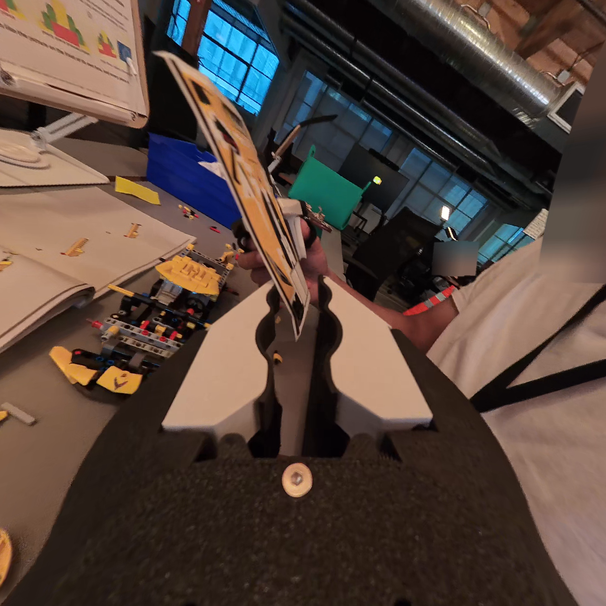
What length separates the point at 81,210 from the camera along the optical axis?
0.387 meters

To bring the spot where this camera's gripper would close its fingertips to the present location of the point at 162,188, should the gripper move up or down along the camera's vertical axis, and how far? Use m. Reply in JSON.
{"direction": "up", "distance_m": 0.266}

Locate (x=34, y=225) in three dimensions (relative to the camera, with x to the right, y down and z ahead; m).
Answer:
(-0.328, -0.095, 0.311)

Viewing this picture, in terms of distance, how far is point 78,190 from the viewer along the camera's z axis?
0.425 meters

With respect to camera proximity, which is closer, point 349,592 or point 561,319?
point 349,592

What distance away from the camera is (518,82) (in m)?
2.731

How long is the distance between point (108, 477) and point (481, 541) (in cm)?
7.1

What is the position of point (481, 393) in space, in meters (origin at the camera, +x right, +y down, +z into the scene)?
(0.195, 0.099, 0.278)

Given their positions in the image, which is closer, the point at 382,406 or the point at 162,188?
the point at 382,406

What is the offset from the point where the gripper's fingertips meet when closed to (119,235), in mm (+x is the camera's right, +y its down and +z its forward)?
(-278, -87, 232)

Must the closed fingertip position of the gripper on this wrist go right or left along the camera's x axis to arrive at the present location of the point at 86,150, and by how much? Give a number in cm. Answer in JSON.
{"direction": "left", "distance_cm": 48.8}

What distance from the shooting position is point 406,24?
9.112 ft

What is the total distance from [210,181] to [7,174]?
324mm

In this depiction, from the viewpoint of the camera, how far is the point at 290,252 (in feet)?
0.568

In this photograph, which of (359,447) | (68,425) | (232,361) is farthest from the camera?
(68,425)

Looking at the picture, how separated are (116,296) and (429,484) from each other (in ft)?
1.152

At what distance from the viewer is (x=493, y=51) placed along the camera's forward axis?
2.645 metres

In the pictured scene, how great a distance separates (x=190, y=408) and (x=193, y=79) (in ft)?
0.413

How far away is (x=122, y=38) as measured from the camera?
0.421 metres

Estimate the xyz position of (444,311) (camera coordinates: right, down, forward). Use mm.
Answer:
(243, 15, 437)

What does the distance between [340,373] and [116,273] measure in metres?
0.348

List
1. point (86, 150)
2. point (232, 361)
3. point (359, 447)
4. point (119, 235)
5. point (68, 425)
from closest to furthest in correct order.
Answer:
1. point (359, 447)
2. point (232, 361)
3. point (68, 425)
4. point (119, 235)
5. point (86, 150)

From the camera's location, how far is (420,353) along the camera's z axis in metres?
0.085

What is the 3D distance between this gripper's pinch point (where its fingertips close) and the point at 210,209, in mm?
570

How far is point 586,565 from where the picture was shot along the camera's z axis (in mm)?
175

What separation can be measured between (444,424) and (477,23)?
4.199 meters

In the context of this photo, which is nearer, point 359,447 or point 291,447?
point 359,447
